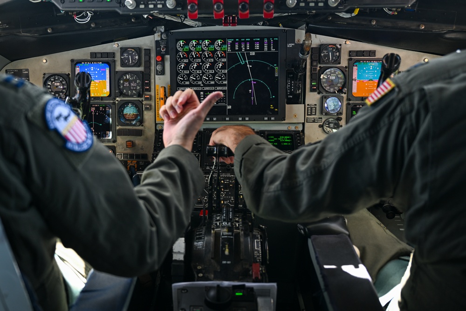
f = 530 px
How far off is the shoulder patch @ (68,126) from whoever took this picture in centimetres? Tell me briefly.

Close to 80.6 cm.

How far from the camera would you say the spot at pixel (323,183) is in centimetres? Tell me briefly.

94.7 cm.

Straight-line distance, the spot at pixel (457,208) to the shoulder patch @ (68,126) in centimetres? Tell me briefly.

Roughly 62.7 cm.

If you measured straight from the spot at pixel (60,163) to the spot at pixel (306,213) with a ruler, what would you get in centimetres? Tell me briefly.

Approximately 45.0 cm.

